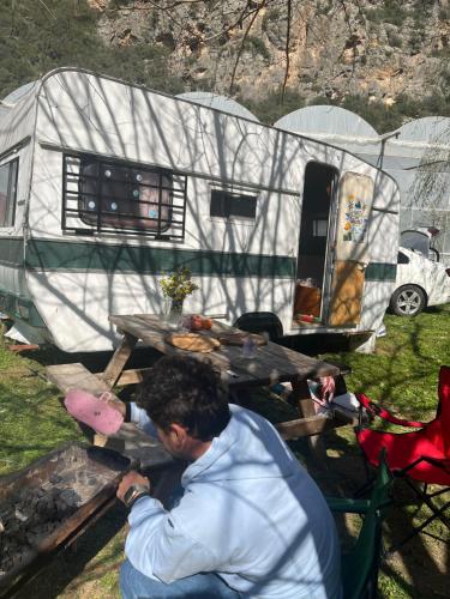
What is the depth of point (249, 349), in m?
3.688
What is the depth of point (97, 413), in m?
2.605
